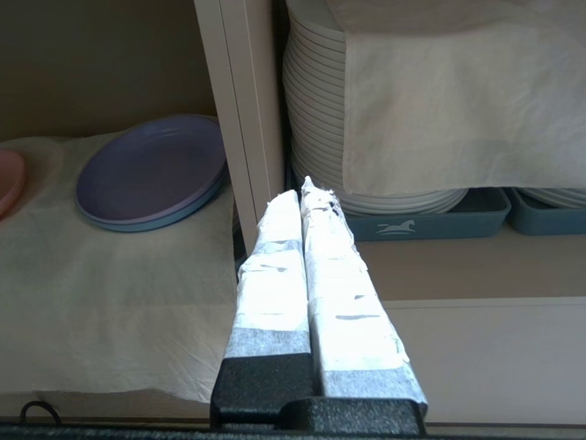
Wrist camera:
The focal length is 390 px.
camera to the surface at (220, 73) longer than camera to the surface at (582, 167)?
No
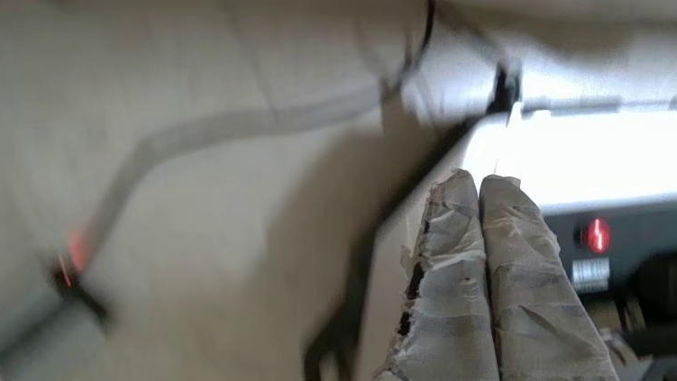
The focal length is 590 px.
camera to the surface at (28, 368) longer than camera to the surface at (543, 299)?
Yes
